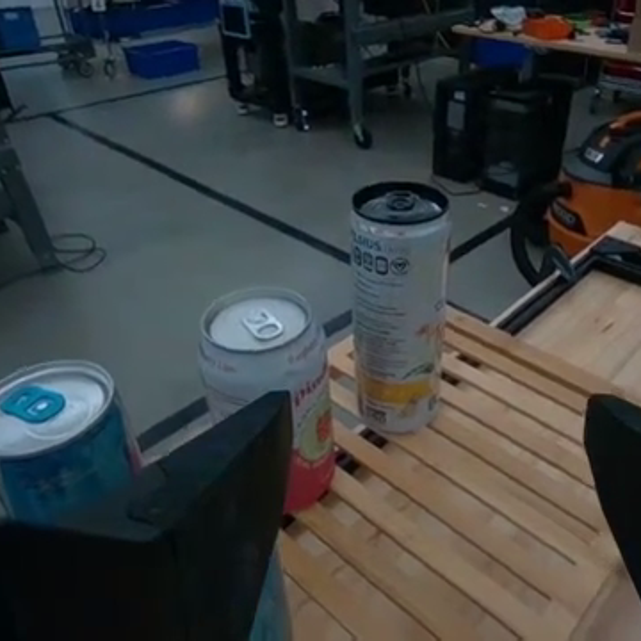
Input: Which way is the blue-topped can at (47,428), left or right of the gripper jaws?
Output: left
Input: What vertical correction in the tool frame aligns the tool tip with the blue-topped can at (47,428)? Measure in mm.
Output: down 51 millimeters
Input: Forward distance along the gripper's pointing direction, fingertips to the blue-topped can at (47,428)? Measure in mm.
Output: 86 millimeters
